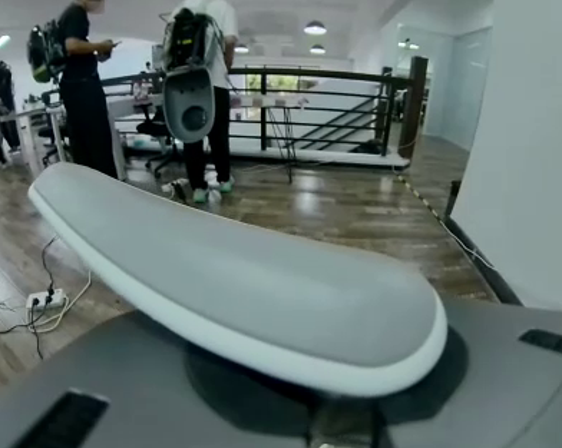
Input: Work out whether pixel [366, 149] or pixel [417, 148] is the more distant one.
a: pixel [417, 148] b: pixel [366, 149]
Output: a
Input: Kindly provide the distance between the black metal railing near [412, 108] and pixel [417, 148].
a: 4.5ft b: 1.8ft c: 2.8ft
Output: a
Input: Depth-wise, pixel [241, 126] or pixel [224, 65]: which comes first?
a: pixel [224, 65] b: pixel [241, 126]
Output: a
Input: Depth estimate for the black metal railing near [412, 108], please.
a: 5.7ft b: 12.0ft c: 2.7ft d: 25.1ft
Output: a
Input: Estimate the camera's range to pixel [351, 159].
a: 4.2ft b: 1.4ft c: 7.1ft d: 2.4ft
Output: c
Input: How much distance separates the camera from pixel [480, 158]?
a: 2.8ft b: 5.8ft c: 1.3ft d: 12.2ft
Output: a
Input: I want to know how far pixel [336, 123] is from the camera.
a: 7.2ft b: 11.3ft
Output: a
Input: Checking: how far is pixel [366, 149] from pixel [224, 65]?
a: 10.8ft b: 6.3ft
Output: b
